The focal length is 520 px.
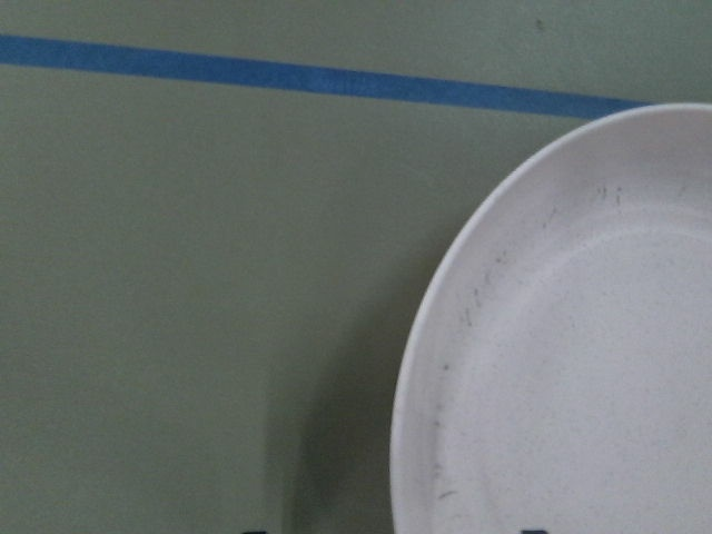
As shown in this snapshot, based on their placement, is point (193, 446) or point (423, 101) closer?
point (193, 446)

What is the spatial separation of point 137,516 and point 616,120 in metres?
0.194

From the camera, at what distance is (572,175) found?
0.561ft

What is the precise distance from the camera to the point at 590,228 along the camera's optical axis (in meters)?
0.182

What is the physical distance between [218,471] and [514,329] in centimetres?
10.5

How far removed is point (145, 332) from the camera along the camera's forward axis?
0.161 meters

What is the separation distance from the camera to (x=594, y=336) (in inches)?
7.04

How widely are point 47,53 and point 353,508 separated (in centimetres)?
17.6

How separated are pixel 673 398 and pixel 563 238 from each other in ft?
0.225

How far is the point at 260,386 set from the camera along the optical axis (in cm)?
16.6

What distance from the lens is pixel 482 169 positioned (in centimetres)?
18.9

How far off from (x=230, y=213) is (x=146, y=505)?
0.094 metres

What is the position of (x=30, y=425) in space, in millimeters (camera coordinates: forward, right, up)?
(152, -96, -46)

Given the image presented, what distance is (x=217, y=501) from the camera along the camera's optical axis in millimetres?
159

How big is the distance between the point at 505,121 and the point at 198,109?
4.34 inches

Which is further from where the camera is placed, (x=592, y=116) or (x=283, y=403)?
(x=592, y=116)

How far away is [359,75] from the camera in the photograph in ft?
0.606

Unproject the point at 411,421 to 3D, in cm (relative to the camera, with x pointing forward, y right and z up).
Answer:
(14.8, 1.6, -4.3)

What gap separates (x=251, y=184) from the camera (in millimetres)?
173

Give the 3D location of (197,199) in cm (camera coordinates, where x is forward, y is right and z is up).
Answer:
(16.9, -5.2, 2.3)
